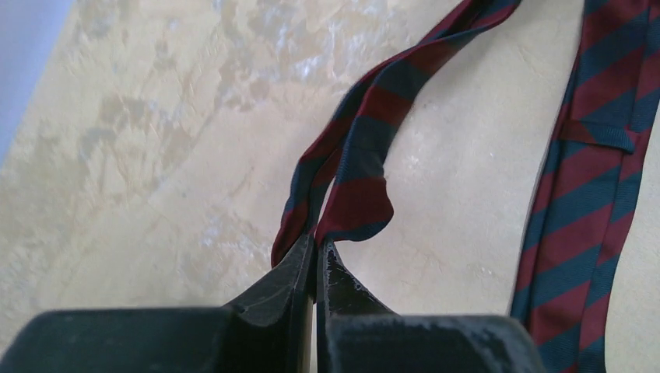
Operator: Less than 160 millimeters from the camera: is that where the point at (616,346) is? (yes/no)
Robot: No.
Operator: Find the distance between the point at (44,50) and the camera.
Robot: Approx. 321 millimeters.
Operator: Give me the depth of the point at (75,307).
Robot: Approx. 311 millimeters.
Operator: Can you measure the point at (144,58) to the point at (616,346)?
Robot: Approx. 448 millimeters.
